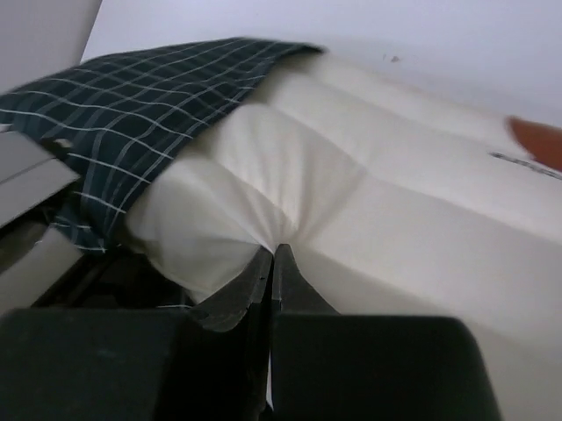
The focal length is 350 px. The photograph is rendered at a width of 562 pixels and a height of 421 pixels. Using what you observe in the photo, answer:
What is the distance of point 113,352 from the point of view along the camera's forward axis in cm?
3.1

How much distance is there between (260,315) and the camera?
0.075 metres

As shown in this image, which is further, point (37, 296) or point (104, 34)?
point (104, 34)

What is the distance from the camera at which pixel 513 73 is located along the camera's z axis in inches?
14.35

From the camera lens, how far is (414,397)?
0.029 m

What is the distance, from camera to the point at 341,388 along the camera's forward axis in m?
0.029

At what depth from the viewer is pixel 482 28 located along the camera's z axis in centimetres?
38.0

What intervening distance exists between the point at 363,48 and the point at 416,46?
2.48 inches

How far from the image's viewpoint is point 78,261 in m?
0.144

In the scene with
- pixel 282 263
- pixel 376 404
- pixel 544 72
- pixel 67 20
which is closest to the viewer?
pixel 376 404

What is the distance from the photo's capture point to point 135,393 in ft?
0.095

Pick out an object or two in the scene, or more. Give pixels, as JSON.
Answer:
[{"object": "pillow", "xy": [395, 202]}]

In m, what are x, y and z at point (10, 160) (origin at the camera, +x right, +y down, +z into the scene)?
(-0.082, -0.014, 0.100)

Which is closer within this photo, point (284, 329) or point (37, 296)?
point (284, 329)

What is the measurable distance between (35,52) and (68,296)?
25.98 inches

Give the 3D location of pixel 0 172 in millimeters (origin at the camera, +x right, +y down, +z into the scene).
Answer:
(-81, -10, 96)

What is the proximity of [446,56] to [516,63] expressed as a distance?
0.071m

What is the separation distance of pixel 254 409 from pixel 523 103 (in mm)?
410
